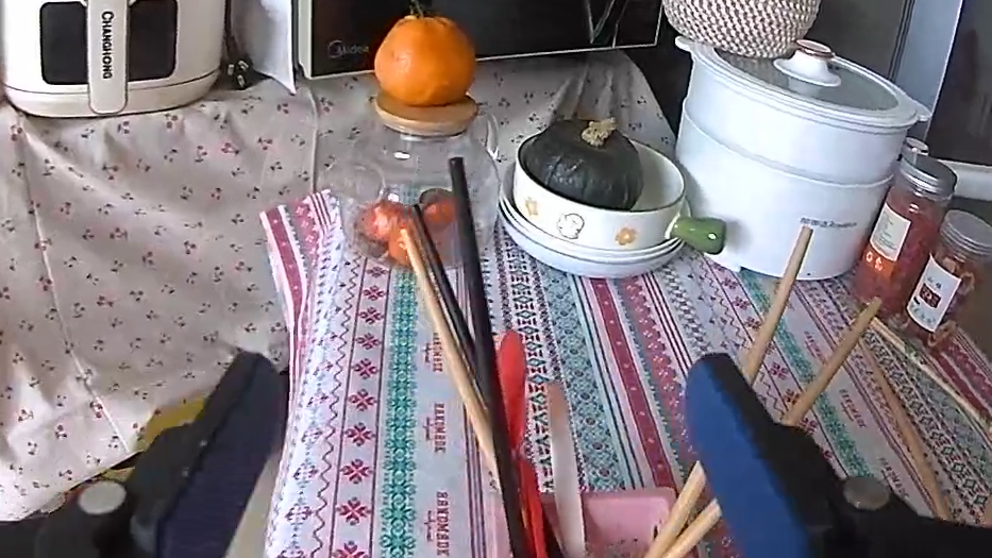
Operator: What's the distance between the dark squash located at <583, 161> and the white pot located at <754, 193>?
Robot: approx. 15.6 cm
Operator: Planning a pinch grasp: is the dark squash narrower than the 4 cm finger gap? Reply YES or NO.
Robot: NO
Operator: I want to know how far the white pot located at <754, 193> is from the camera.
Robot: approx. 53.1 cm
